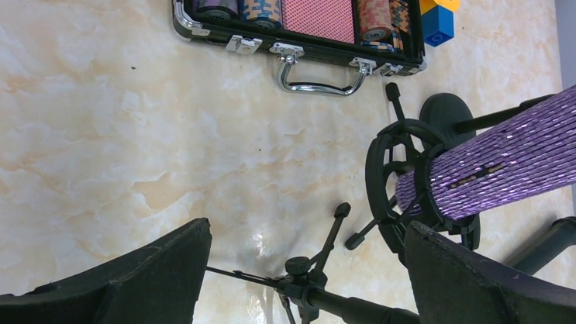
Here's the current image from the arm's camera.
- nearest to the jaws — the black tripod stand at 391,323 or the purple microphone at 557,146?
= black tripod stand
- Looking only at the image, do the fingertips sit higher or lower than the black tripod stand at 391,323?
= higher
